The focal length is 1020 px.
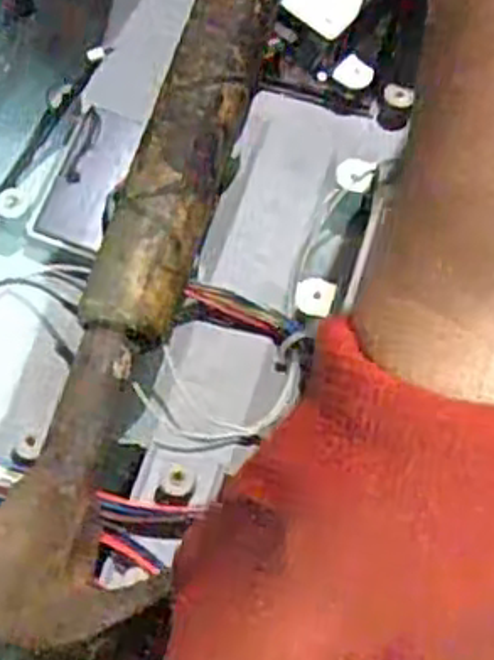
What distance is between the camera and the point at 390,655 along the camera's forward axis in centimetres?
22.7

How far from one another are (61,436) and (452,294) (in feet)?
0.53

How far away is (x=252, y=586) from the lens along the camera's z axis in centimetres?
23.4

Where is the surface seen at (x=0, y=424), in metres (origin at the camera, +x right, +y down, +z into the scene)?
(-0.094, 0.036, 0.387)

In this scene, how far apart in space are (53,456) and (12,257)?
0.10 metres

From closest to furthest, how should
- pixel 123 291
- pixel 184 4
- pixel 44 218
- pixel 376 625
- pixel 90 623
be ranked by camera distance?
pixel 376 625 → pixel 90 623 → pixel 123 291 → pixel 44 218 → pixel 184 4

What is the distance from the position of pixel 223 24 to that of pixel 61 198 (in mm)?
95

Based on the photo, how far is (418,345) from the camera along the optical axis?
0.23 metres

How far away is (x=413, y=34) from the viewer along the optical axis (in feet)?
1.43

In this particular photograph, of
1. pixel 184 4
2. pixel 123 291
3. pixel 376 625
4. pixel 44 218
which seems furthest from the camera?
pixel 184 4

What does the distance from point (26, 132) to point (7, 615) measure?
0.19 meters

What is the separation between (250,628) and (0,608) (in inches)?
4.59

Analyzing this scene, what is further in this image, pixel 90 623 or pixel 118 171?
pixel 118 171

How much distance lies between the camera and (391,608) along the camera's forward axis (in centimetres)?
22.9

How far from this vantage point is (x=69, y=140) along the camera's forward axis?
41.5cm

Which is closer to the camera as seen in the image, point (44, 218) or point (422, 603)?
point (422, 603)

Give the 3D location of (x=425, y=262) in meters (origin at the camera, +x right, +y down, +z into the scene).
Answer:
(0.041, -0.016, 0.234)

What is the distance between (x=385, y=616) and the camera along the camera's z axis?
0.23m

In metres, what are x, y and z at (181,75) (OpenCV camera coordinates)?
(-0.025, -0.096, 0.377)

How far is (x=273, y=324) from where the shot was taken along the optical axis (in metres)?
0.39

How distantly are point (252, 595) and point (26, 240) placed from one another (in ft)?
0.70

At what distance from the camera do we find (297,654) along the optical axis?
0.23m

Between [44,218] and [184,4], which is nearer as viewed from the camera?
[44,218]
